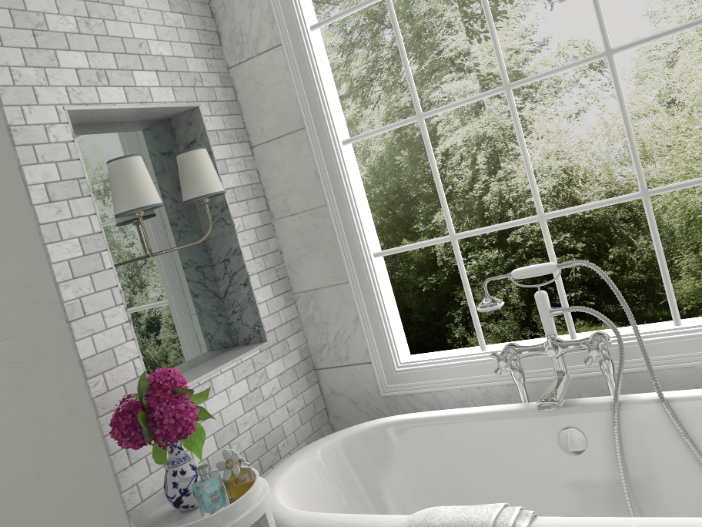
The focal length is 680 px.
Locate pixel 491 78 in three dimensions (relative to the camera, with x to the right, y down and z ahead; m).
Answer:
(1.59, -2.09, 7.68)

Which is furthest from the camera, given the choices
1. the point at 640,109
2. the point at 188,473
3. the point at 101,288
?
the point at 640,109

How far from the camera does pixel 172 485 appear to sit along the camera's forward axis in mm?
2140

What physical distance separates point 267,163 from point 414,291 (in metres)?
5.74

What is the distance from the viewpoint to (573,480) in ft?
8.05

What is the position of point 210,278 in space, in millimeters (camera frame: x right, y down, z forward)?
(-641, 68, 3114)

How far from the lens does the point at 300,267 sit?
10.6ft

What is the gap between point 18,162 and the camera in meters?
2.21

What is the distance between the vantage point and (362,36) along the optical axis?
8.34 metres

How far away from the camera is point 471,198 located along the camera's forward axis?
26.6 ft

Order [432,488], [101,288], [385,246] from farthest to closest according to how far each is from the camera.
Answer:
[385,246], [432,488], [101,288]

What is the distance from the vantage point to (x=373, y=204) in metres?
8.77

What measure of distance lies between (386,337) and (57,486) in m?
1.44

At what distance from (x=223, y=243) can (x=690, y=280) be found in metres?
5.78

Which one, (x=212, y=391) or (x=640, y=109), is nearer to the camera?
(x=212, y=391)

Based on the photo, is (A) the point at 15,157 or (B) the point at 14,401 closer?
(A) the point at 15,157

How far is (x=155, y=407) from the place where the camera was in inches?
82.4

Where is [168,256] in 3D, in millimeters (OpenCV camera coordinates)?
(-782, -28, 2926)

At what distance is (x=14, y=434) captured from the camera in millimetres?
2563

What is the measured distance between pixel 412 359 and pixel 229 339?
84cm

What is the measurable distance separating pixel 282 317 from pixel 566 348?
4.29 feet

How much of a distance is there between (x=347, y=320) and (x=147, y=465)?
112cm

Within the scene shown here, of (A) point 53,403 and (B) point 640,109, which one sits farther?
(B) point 640,109
